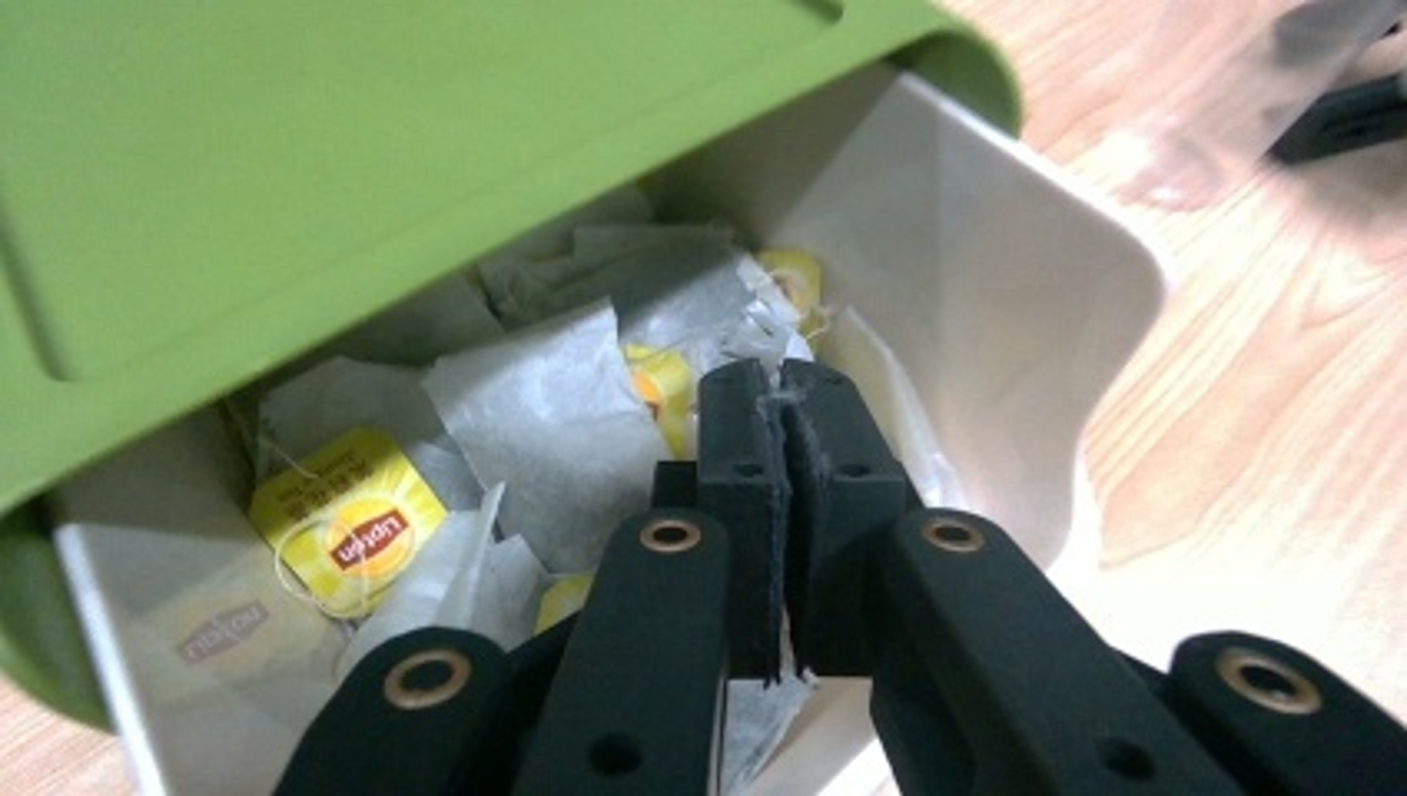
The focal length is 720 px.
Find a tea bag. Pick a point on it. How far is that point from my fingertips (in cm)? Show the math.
Where the fingertips would meet: at (765, 446), depth ≈ 11.4 cm
Tea bag: at (549, 422), depth ≈ 13.4 cm
Ahead = object depth - fingertip depth = 13.4 - 11.4 = 2.0 cm
Right of the fingertips ≈ -3.8 cm
Down from the fingertips ≈ -0.3 cm
Distance = √(ahead² + right² + down²) = √(2.0² + (-3.8)² + (-0.3)²) = 4.3 cm
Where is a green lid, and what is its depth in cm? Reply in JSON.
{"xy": [270, 157], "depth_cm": 10.0}
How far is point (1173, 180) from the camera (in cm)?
27.8
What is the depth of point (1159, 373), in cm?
23.3
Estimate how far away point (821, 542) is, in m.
0.08
